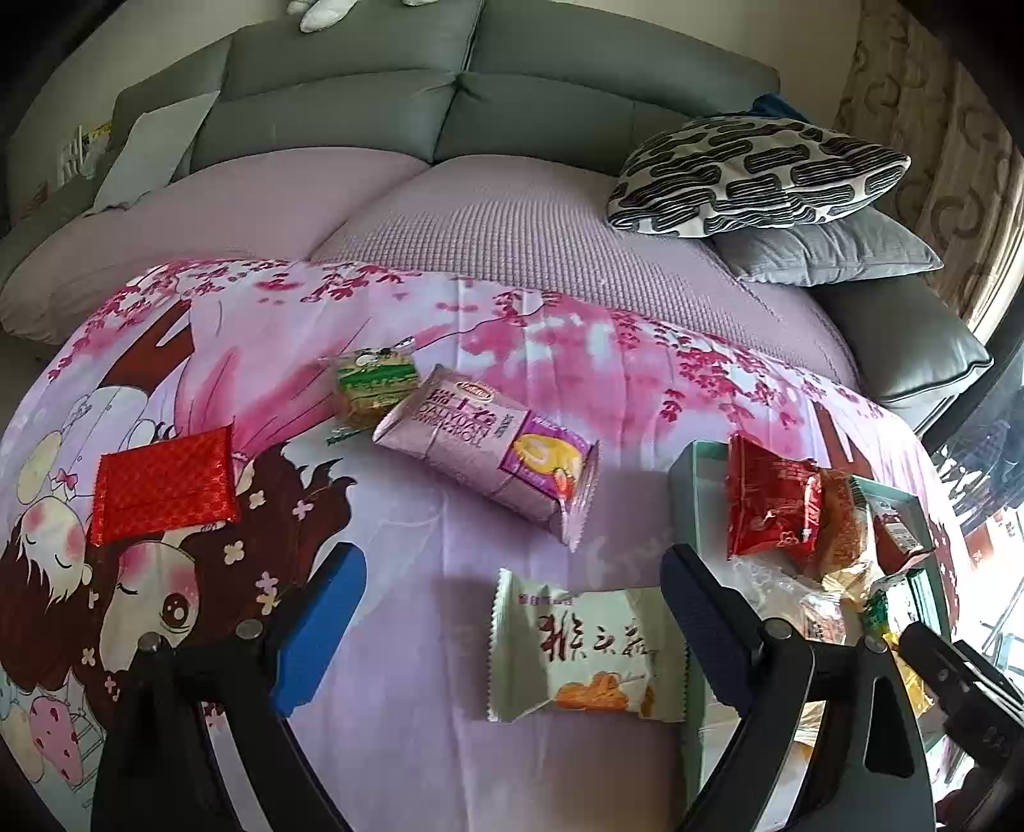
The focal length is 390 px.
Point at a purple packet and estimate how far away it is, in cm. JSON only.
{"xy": [493, 455], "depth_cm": 17.3}
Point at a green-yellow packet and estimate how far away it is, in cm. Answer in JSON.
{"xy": [375, 384], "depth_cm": 20.9}
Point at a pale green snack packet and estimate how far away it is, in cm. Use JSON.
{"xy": [583, 660], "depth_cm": 13.7}
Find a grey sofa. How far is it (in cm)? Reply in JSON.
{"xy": [487, 109], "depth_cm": 62.4}
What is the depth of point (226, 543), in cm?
15.7
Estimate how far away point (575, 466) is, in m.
0.186
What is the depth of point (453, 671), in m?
0.144
